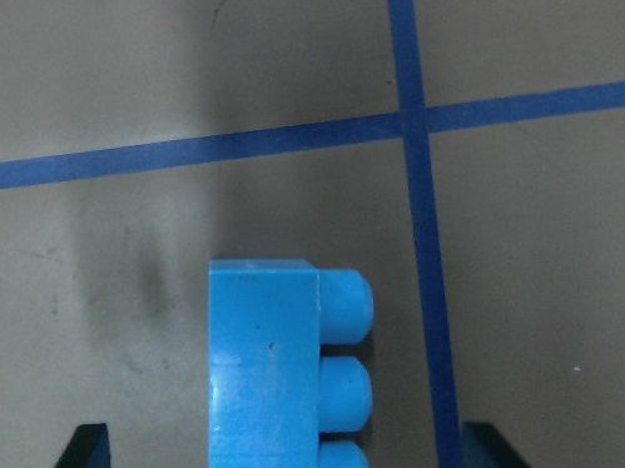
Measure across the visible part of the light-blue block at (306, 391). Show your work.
True size: about 5.6 cm
Endpoints: (209, 391), (370, 391)
Apparent size = 370 - 209 = 161 px
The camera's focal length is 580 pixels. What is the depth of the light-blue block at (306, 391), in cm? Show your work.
Distance from the camera = focal length * true size / apparent size = 580 * 5.6 / 161 = 20.2 cm
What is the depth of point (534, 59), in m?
0.22
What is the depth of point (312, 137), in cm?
22.2
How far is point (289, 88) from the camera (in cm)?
22.1
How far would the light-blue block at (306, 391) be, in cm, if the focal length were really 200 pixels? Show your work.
Distance from the camera = focal length * true size / apparent size = 200 * 5.6 / 161 = 7.0 cm
